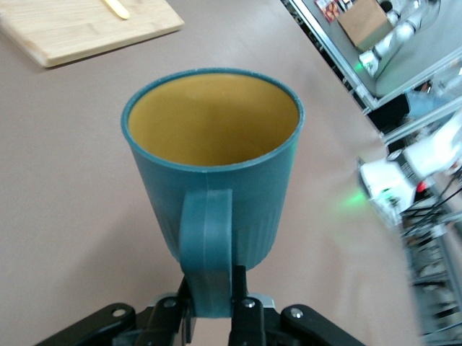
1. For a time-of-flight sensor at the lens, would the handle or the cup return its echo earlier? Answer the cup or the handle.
The handle
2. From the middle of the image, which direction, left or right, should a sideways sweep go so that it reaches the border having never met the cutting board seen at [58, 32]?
Right
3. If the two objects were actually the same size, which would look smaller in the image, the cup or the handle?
The cup
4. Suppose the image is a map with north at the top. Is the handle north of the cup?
No
